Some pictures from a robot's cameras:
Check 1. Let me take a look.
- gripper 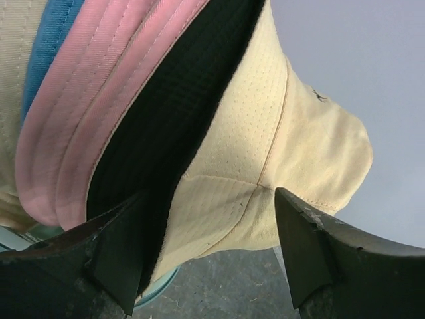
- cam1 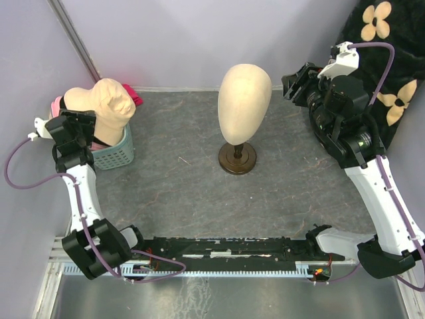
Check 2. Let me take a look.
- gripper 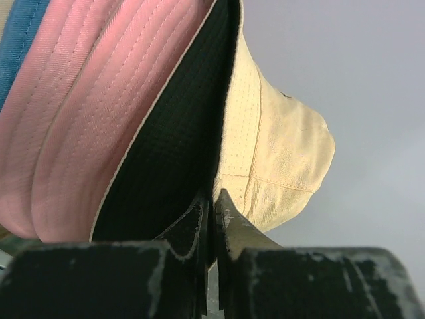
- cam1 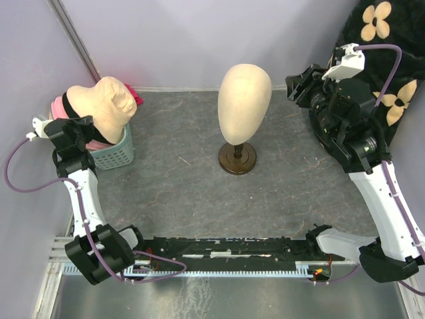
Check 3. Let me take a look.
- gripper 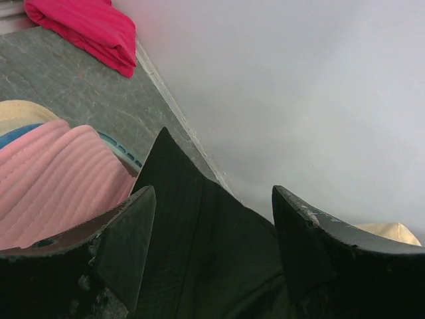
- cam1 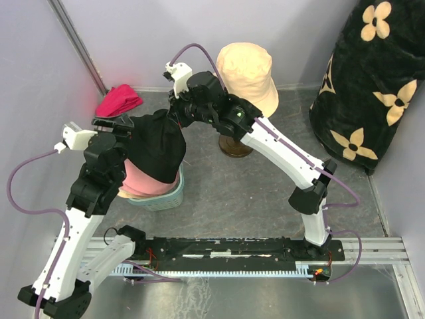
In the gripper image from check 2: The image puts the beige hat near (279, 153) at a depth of 17 cm.
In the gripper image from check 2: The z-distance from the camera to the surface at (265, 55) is 49 cm.
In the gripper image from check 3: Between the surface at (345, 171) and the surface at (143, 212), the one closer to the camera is the surface at (143, 212).
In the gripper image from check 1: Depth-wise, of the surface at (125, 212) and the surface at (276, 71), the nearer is the surface at (125, 212).
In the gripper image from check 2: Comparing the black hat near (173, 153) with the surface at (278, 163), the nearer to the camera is the black hat near (173, 153).
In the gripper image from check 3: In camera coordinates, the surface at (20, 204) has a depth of 17 cm.
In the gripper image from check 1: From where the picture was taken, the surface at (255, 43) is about 12 cm away.
